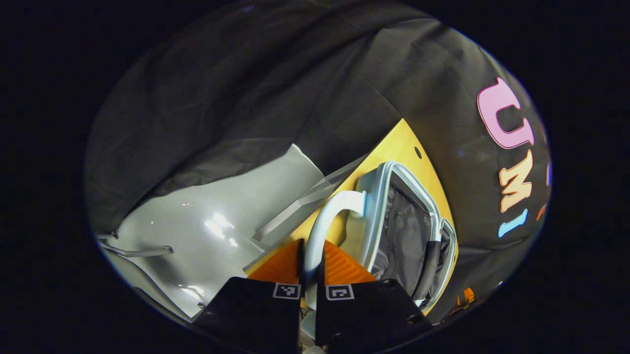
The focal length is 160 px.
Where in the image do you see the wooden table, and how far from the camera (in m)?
(393, 143), 0.381 m

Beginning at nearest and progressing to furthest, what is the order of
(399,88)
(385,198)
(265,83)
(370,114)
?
(385,198), (265,83), (399,88), (370,114)

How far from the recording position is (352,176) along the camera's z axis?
237 millimetres

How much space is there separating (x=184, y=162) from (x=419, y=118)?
37.57 inches

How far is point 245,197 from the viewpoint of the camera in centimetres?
81.3

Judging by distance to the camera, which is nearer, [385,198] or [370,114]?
[385,198]

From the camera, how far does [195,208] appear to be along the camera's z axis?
0.643 metres

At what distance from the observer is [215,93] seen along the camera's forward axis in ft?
0.879

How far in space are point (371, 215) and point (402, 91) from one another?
0.631 m

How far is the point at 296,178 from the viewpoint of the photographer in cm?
102.0

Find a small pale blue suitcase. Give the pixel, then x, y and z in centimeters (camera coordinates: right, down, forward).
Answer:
(408, 231), at (15.6, 9.7, 21.5)

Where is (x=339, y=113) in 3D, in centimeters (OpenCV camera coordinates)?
(12.0, -36.4, 69.5)

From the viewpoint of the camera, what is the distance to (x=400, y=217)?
0.710 feet

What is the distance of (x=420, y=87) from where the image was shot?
0.407 meters

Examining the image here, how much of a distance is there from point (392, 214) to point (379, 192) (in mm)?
85

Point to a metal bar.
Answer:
(147, 253)

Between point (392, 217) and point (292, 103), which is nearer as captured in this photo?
point (392, 217)

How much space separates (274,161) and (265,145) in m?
0.243

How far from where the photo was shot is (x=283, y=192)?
37.16 inches

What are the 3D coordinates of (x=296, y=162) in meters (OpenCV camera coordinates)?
(-0.126, -0.137, 1.052)
